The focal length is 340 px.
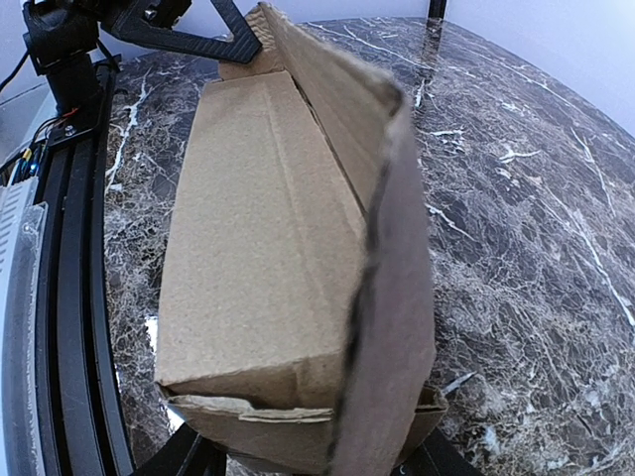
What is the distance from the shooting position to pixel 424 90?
1.197 feet

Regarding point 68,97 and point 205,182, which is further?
point 68,97

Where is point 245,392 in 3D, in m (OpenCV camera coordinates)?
(-0.011, 0.027, 0.055)

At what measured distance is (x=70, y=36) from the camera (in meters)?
0.261

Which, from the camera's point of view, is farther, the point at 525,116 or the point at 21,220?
the point at 525,116

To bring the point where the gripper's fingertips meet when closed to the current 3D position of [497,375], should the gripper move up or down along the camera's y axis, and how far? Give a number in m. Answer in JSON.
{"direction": "down", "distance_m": 0.023}

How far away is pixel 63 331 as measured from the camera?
0.170 metres

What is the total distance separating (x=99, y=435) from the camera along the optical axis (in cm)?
13.4

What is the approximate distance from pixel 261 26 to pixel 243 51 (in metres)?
0.018

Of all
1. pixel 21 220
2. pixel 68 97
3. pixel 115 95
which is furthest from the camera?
pixel 115 95

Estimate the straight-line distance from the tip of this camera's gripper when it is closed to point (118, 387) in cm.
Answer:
12.2

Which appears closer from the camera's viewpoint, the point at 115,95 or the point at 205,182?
the point at 205,182

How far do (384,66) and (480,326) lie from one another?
36.3 centimetres

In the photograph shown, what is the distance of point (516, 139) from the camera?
0.306 m

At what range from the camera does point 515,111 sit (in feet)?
1.144

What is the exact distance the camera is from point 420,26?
0.575 m

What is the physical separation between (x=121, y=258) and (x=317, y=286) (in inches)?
7.55

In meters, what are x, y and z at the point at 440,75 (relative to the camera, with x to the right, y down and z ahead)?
(0.178, -0.220, 0.400)

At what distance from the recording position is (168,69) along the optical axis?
1.371ft

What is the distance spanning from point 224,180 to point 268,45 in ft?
0.383

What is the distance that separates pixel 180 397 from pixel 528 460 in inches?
6.99

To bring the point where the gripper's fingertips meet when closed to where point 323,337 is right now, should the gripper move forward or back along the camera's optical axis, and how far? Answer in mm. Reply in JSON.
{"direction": "back", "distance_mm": 37}

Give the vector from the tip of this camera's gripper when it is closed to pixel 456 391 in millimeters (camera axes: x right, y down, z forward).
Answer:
(77, 28, 61)

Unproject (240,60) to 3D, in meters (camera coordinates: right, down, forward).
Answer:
(-0.037, -0.098, 0.168)

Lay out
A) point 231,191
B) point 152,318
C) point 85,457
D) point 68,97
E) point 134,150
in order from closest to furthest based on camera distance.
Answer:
1. point 231,191
2. point 85,457
3. point 152,318
4. point 134,150
5. point 68,97

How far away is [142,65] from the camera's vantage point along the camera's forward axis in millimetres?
441

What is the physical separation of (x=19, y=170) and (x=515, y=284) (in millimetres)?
479
